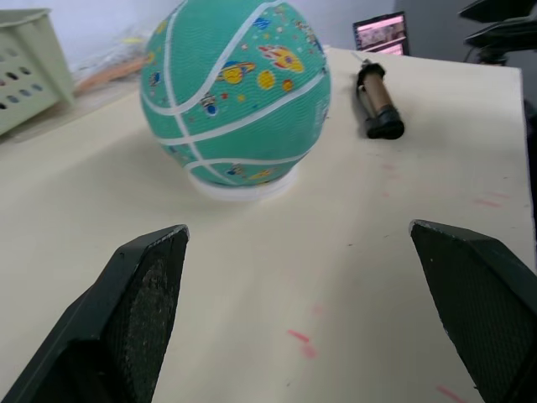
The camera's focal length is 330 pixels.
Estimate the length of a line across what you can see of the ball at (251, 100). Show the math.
Actual size ~ 15.1 cm
Edge pixels: (140, 100), (330, 100)
Size in the image = 330 - 140 = 190 px
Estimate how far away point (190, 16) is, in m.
0.235
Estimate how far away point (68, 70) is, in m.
0.439
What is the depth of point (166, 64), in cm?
22.7
